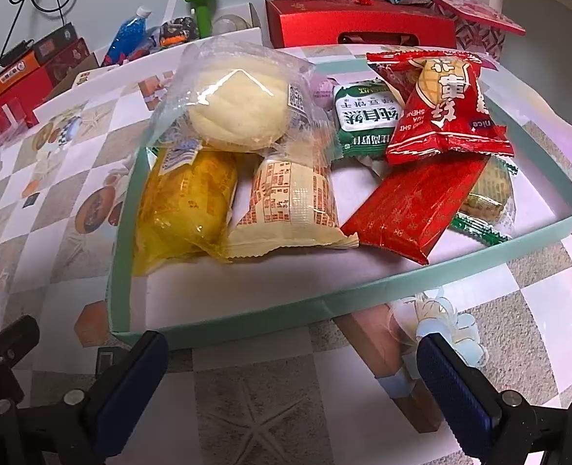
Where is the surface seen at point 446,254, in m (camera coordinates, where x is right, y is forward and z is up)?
(0.090, 0.152, -0.012)

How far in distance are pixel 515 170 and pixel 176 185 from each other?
0.221 metres

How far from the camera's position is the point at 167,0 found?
1.654 ft

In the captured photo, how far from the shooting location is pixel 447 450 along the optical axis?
0.310ft

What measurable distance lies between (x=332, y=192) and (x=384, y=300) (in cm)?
6.2

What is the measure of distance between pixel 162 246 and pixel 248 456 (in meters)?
0.114

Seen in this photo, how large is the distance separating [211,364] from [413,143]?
151mm

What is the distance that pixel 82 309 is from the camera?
6.28 inches

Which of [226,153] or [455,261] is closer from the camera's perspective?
[455,261]

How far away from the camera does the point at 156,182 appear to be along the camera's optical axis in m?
0.155

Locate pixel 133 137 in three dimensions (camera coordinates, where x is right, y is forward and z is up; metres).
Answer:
(-0.161, 0.279, 0.102)

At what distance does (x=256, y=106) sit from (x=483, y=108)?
0.113 m

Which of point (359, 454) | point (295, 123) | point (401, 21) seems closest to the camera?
point (359, 454)

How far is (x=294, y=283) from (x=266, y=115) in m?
0.087

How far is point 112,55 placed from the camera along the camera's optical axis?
0.500 metres

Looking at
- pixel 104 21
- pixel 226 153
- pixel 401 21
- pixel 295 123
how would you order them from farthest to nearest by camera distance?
pixel 104 21
pixel 401 21
pixel 226 153
pixel 295 123

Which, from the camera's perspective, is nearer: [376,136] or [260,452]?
[260,452]

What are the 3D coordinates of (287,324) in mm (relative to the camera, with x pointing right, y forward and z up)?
(1, 138, -44)

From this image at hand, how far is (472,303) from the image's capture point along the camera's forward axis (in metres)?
0.135

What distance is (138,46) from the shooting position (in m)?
0.515

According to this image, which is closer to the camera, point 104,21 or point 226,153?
point 226,153

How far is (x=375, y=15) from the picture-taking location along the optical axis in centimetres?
39.7

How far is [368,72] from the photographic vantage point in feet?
0.890
